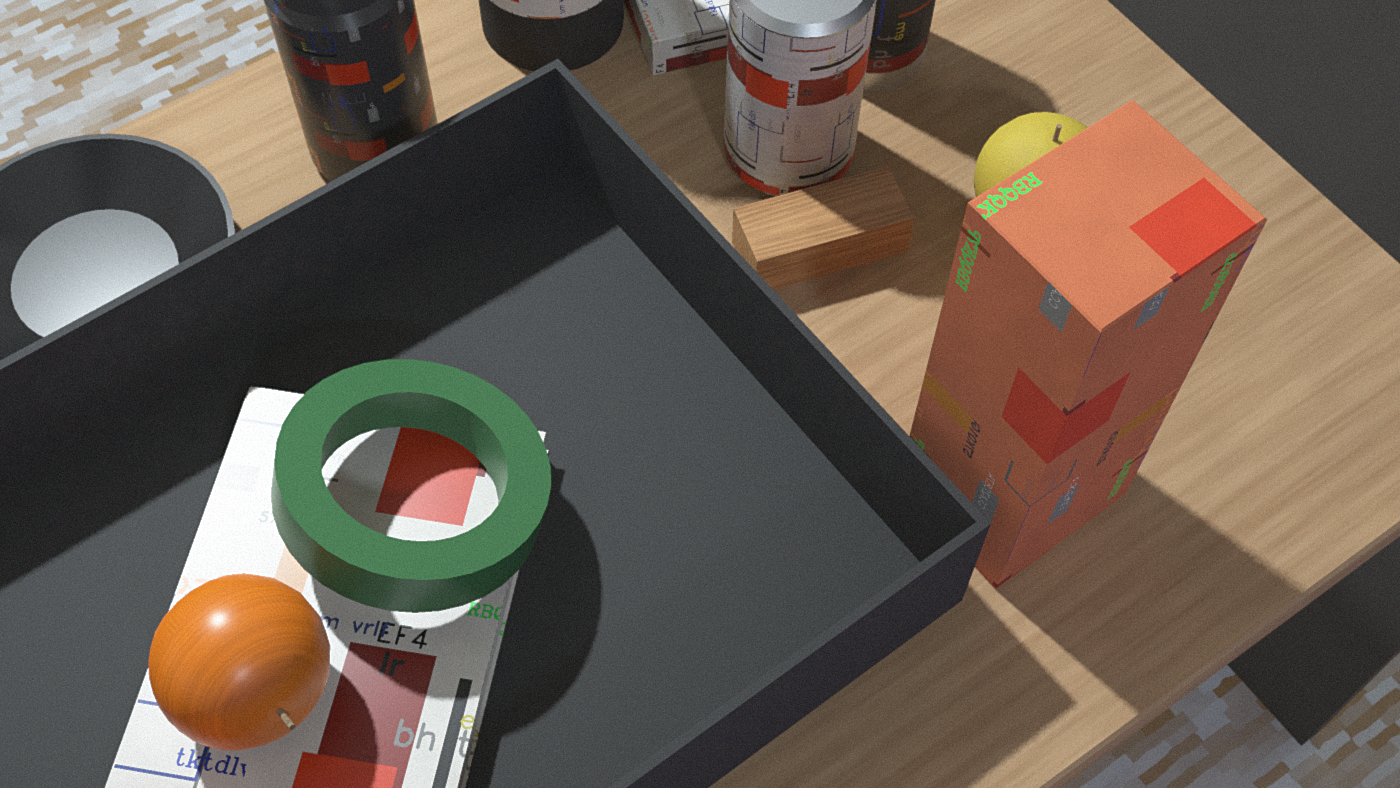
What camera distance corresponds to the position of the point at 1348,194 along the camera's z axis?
40.63 inches

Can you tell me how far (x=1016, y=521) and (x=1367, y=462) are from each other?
0.649 ft

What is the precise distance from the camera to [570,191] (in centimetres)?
81.4

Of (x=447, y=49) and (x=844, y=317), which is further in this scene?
(x=447, y=49)

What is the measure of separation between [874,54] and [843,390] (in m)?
0.225

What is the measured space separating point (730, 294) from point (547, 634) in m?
0.170

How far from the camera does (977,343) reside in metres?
0.607

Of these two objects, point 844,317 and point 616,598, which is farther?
point 844,317

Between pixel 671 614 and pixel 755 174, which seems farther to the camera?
pixel 755 174

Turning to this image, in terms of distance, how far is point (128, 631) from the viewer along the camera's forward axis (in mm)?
692

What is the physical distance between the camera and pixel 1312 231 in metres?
0.811

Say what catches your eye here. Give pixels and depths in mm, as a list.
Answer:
- box (1075, 327): 545 mm

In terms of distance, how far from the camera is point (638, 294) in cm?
78.3

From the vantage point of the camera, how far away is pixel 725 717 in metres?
0.603

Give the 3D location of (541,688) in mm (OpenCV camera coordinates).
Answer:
(-66, 123, 682)

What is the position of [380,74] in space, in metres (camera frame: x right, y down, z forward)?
(-0.145, -0.145, 0.745)

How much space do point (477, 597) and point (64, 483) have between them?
20.7 cm

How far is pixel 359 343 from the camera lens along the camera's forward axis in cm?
76.7
